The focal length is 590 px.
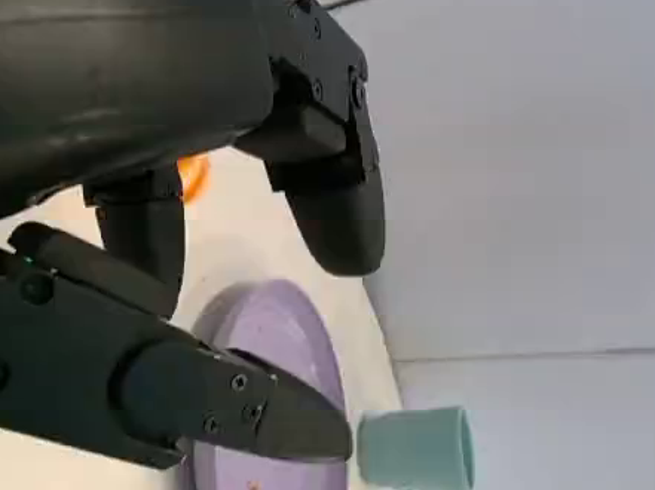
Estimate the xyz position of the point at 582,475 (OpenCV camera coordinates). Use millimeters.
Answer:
(290, 264, 674)

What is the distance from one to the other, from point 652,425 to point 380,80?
44.8 cm

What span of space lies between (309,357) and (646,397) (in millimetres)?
381

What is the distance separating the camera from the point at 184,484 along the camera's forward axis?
0.30m

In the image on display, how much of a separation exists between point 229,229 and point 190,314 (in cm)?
8.0

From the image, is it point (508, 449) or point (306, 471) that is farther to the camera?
point (508, 449)

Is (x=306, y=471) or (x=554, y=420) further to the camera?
(x=554, y=420)

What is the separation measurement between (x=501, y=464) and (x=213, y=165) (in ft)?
1.75

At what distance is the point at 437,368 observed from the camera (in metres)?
0.68

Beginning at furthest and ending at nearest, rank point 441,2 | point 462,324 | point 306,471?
1. point 462,324
2. point 441,2
3. point 306,471

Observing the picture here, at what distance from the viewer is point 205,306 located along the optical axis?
0.35 meters

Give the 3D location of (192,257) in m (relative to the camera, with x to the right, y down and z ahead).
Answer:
(-0.081, 0.008, 0.346)

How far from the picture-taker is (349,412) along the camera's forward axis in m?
0.55

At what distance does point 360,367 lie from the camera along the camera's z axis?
1.963 feet

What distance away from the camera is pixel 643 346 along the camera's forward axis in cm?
58.7

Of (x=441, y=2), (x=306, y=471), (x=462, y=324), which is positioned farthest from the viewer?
(x=462, y=324)

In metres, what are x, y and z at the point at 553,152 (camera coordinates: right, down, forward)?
(0.200, -0.083, 0.542)

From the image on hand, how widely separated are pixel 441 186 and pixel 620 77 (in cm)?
17.4

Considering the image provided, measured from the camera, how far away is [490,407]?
67.9 cm

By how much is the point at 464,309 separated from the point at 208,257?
357 mm

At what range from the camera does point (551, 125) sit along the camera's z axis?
21.00 inches

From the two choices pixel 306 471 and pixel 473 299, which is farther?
pixel 473 299

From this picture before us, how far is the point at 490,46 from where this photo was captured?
525 millimetres
